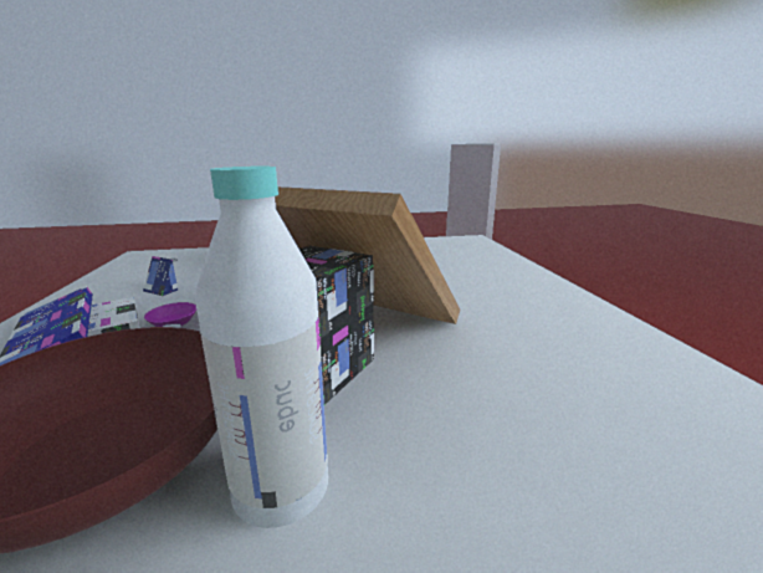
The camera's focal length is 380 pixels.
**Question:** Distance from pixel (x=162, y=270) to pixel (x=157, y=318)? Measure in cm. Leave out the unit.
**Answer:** 12.0

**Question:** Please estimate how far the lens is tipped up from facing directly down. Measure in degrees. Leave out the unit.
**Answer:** 69

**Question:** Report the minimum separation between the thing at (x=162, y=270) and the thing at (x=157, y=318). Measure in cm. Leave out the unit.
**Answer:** 7.6

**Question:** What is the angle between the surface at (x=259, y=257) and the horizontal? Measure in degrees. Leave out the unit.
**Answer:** 65

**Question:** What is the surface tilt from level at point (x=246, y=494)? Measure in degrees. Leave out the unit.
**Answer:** 90

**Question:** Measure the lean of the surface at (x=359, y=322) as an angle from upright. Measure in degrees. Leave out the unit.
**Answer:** 0

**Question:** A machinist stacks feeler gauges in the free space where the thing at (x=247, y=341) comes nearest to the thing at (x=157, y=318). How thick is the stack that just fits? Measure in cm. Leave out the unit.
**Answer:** 24.1

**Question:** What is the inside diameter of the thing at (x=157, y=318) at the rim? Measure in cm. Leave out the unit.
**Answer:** 5.6

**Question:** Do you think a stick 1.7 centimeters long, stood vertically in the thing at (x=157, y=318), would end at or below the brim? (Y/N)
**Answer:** N

